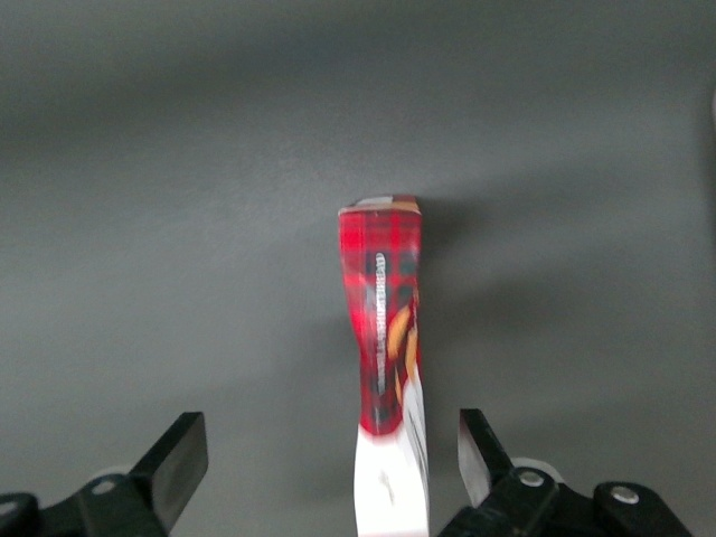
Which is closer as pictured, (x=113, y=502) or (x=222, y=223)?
(x=113, y=502)

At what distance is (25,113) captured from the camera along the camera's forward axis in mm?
314

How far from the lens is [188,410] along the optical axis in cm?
35.2

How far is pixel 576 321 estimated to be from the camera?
0.322m

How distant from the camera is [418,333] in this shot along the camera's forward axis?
0.330m

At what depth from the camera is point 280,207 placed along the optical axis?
1.041 feet

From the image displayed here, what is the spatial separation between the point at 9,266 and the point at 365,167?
0.287 metres

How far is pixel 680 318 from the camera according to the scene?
0.317 meters

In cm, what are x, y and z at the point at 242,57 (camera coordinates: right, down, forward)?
(-8.3, -15.1, 30.0)

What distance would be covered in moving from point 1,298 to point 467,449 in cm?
38.1

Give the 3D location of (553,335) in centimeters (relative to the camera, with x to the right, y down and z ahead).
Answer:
(14.4, 4.6, 32.5)

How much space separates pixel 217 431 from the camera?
1.162ft

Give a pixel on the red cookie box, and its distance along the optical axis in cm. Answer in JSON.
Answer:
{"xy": [387, 335], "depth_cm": 22.3}

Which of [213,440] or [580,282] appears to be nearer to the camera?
[580,282]

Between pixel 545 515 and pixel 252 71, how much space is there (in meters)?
0.307

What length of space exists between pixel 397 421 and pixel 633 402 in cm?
21.3

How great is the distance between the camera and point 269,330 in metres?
0.336

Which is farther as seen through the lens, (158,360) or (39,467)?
(39,467)
